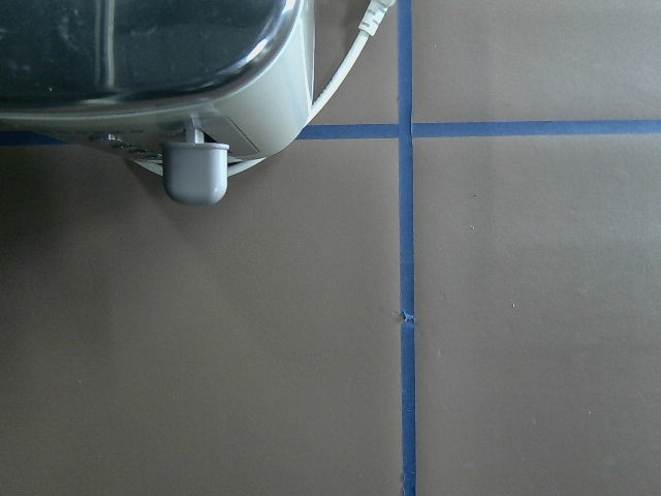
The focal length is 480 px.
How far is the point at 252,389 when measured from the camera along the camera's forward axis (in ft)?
1.138

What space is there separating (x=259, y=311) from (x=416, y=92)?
0.626 ft

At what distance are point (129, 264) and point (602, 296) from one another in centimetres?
34.0

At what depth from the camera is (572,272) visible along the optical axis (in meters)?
0.346

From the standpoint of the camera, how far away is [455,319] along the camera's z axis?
1.138 ft

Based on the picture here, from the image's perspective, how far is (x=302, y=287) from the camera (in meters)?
0.344

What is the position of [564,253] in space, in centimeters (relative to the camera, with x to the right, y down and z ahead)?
(16.8, 0.2, 34.6)

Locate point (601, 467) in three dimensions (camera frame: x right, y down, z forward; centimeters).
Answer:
(20.0, 16.1, 35.4)

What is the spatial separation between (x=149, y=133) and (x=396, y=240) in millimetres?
191

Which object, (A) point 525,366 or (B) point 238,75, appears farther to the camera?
(A) point 525,366

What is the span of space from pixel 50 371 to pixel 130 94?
267 millimetres

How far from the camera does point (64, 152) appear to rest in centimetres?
33.5

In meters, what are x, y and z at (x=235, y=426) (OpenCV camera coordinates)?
(-0.069, 0.127, 0.348)

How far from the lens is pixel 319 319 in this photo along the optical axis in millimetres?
345

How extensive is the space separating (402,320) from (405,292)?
0.80 inches

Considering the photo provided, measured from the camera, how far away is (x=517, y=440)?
352mm

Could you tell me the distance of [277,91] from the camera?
199mm

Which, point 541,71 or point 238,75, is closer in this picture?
point 238,75

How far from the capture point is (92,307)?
34.2 centimetres

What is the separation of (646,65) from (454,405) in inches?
10.97

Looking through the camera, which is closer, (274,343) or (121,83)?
(121,83)
